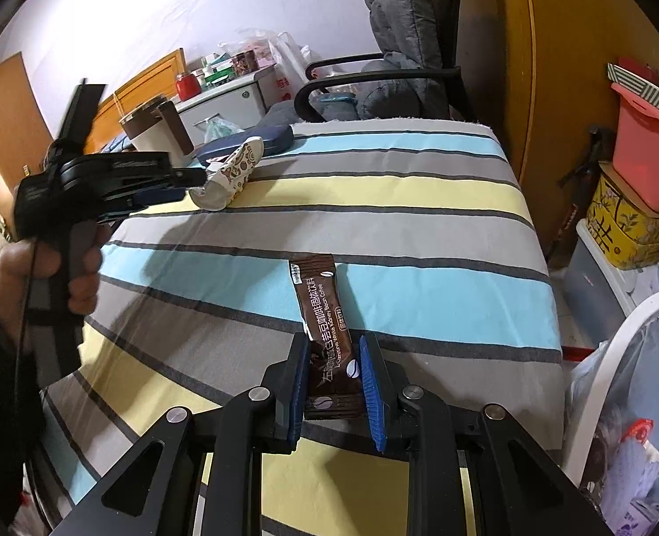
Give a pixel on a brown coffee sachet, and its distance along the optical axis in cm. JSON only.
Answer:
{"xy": [320, 300], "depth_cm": 13.2}

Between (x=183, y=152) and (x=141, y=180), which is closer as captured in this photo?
(x=141, y=180)

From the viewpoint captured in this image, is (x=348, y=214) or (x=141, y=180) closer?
(x=141, y=180)

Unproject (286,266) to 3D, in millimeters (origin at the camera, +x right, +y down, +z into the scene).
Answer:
(-28, -1, 177)

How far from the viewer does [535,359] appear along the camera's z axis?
0.322 feet

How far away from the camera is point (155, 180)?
15.5 centimetres

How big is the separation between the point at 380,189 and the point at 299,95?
0.839 ft

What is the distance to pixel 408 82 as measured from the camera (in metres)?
0.38

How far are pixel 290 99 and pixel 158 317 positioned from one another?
100.7 cm

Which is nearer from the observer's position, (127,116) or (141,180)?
(141,180)

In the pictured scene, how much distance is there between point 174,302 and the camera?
17.9 cm

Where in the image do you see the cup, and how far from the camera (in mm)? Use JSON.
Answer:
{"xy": [231, 176], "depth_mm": 235}

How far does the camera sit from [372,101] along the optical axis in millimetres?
398

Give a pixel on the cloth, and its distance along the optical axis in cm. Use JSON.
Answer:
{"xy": [426, 229], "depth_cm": 17.1}

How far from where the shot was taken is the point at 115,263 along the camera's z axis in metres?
0.24

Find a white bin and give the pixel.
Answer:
(625, 379)

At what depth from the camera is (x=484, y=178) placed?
198 mm

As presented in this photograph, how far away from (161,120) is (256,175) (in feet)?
0.68

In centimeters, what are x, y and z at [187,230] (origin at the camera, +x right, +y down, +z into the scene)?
(-13.9, -3.7, 24.0)

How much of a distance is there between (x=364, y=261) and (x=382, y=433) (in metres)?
0.11

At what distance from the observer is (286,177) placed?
260mm
